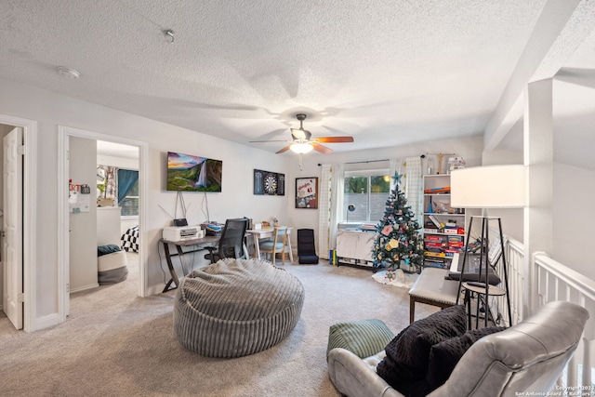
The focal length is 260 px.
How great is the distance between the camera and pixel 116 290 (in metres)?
3.63

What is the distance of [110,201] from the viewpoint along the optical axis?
17.5ft

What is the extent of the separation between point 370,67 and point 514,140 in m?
2.40

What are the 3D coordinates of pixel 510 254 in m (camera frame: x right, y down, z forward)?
(2.08, 0.54, 2.52)

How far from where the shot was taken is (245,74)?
7.36ft

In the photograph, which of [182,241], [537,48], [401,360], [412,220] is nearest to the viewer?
[401,360]

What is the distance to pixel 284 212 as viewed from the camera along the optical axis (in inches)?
243

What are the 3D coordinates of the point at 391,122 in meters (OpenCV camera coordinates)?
(1.29, -1.04, 3.52)

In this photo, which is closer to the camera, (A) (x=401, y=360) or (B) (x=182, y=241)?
(A) (x=401, y=360)

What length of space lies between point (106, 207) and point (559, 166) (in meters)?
6.94

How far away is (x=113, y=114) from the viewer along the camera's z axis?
311 cm

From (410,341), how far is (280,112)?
8.91 ft

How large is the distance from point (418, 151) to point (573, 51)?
3487 millimetres

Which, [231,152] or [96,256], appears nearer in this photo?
[96,256]

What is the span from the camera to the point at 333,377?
1.67 m

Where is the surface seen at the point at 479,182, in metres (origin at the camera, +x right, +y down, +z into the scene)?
(1.21, -0.11, 1.72)

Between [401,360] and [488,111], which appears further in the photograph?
[488,111]

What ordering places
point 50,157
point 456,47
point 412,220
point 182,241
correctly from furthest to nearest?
point 412,220
point 182,241
point 50,157
point 456,47

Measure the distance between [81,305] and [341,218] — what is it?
174 inches

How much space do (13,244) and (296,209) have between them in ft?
14.9

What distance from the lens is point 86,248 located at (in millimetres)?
3674

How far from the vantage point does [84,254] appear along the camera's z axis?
3.65 m

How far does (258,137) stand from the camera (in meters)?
4.40
